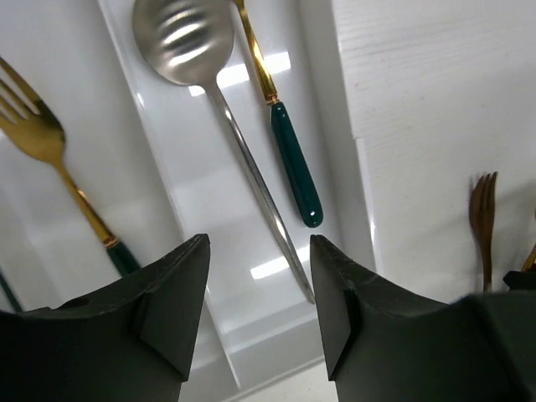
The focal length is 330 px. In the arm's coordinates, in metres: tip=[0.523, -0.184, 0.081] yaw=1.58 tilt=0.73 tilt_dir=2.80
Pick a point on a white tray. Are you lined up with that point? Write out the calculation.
White tray: at (197, 202)
Where the gripper would land if lowered straight down: (233, 212)
Error right in the image ≈ -0.022 m
Error up in the image ≈ 0.008 m
Image right, in the arm's axes = (cos(yaw), sin(yaw)) = (cos(1.58), sin(1.58)) = (-0.009, 1.000)
Image up, in the arm's axes = (-sin(yaw), cos(yaw)) = (-1.000, -0.009)
Move = error right · image right + error up · image up = -0.022 · (-0.009, 1.000) + 0.008 · (-1.000, -0.009) = (-0.008, -0.022) m
New position = tip + move = (0.523, -0.184) + (-0.008, -0.022) = (0.515, -0.206) m
Length of the move = √((-0.008)² + (-0.022)²) = 0.023 m
Lined up (within 0.02 m)? 0.023 ≥ 0.02, so no
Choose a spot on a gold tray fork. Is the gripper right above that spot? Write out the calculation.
Gold tray fork: at (38, 129)
Where the gripper would land if lowered straight down: (233, 212)
Error right in the image ≈ -0.098 m
Error up in the image ≈ 0.051 m
Image right, in the arm's axes = (cos(yaw), sin(yaw)) = (cos(1.58), sin(1.58)) = (-0.009, 1.000)
Image up, in the arm's axes = (-sin(yaw), cos(yaw)) = (-1.000, -0.009)
Move = error right · image right + error up · image up = -0.098 · (-0.009, 1.000) + 0.051 · (-1.000, -0.009) = (-0.050, -0.098) m
New position = tip + move = (0.523, -0.184) + (-0.050, -0.098) = (0.473, -0.282) m
Length of the move = √((-0.050)² + (-0.098)²) = 0.110 m
Lined up (within 0.02 m)? 0.110 ≥ 0.02, so no
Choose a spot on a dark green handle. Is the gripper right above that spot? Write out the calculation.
Dark green handle: at (295, 172)
Where the gripper would land if lowered straight down: (233, 212)
Error right in the image ≈ 0.036 m
Error up in the image ≈ 0.025 m
Image right, in the arm's axes = (cos(yaw), sin(yaw)) = (cos(1.58), sin(1.58)) = (-0.009, 1.000)
Image up, in the arm's axes = (-sin(yaw), cos(yaw)) = (-1.000, -0.009)
Move = error right · image right + error up · image up = 0.036 · (-0.009, 1.000) + 0.025 · (-1.000, -0.009) = (-0.025, 0.036) m
New position = tip + move = (0.523, -0.184) + (-0.025, 0.036) = (0.498, -0.148) m
Length of the move = √((-0.025)² + 0.036²) = 0.044 m
Lined up (within 0.02 m)? 0.044 ≥ 0.02, so no
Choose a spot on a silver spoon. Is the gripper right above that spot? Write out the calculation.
Silver spoon: at (180, 38)
Where the gripper would land if lowered straight down: (233, 212)
Error right in the image ≈ -0.027 m
Error up in the image ≈ 0.092 m
Image right, in the arm's axes = (cos(yaw), sin(yaw)) = (cos(1.58), sin(1.58)) = (-0.009, 1.000)
Image up, in the arm's axes = (-sin(yaw), cos(yaw)) = (-1.000, -0.009)
Move = error right · image right + error up · image up = -0.027 · (-0.009, 1.000) + 0.092 · (-1.000, -0.009) = (-0.092, -0.028) m
New position = tip + move = (0.523, -0.184) + (-0.092, -0.028) = (0.431, -0.212) m
Length of the move = √((-0.092)² + (-0.028)²) = 0.096 m
Lined up (within 0.02 m)? 0.096 ≥ 0.02, so no
